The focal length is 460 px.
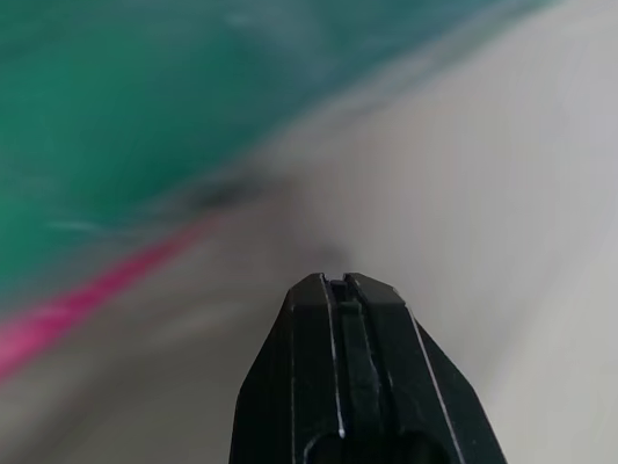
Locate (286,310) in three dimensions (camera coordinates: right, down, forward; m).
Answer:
(-0.004, 0.013, 0.074)

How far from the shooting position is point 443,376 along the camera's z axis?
0.213ft

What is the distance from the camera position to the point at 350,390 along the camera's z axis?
6.1 cm

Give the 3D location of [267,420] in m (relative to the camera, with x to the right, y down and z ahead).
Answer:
(-0.005, 0.024, 0.058)

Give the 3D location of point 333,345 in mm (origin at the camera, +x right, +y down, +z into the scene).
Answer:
(4, 17, 67)

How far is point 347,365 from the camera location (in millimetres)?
64

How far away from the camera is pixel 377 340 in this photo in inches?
2.65

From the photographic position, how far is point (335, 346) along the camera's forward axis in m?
0.067

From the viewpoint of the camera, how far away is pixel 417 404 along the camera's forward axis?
5.9cm

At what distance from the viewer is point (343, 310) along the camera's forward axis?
0.073 meters

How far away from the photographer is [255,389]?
0.063m

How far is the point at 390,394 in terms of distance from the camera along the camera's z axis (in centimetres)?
6.0
